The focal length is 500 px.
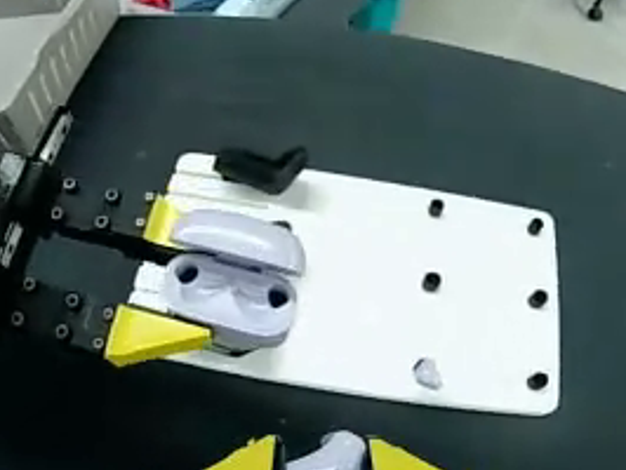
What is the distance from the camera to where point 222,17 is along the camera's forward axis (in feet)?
1.596

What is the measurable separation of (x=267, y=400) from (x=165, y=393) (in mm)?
67

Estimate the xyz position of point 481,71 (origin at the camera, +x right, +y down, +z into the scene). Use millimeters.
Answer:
(166, -164, 455)

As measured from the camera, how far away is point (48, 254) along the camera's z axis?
13.63 inches

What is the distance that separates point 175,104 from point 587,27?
2.029m

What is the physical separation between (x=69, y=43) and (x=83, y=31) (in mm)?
28

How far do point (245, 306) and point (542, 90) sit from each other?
415 mm

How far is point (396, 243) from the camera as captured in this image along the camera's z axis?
348 millimetres

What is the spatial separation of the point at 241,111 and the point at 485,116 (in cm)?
21.9

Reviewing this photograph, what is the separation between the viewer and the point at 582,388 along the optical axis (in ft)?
1.003

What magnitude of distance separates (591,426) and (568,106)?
30.9cm

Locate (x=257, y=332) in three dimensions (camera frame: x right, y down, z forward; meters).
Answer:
(-0.019, 0.033, 0.165)

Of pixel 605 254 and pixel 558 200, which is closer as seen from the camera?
pixel 605 254

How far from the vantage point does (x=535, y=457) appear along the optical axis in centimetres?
28.4

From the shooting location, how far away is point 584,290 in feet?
1.126

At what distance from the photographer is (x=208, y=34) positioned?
1.550ft

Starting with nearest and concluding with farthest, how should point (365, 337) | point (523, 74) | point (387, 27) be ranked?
point (365, 337)
point (523, 74)
point (387, 27)

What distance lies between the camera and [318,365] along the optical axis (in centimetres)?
30.7

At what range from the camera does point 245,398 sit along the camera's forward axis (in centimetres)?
30.2

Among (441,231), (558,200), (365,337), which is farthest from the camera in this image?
(558,200)

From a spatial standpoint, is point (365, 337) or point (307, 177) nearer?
point (365, 337)

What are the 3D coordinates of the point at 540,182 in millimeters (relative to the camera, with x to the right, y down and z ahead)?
(193, -47, 391)

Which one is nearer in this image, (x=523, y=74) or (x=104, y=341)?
(x=104, y=341)
